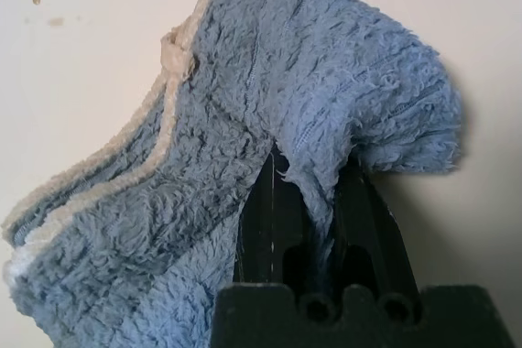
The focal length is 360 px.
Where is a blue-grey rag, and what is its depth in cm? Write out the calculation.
Position in the image: (331, 73)
Opposite edges: (14, 303), (400, 24)
Size in pixels = √((400 - 14)² + (303 - 24)²) = 476 px
Actual size ≈ 14.2 cm
Distance from the camera = focal length × actual size / size in pixels = 360 × 14.2 / 476 = 10.7 cm
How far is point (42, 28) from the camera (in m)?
0.190
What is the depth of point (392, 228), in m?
0.082
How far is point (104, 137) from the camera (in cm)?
15.4
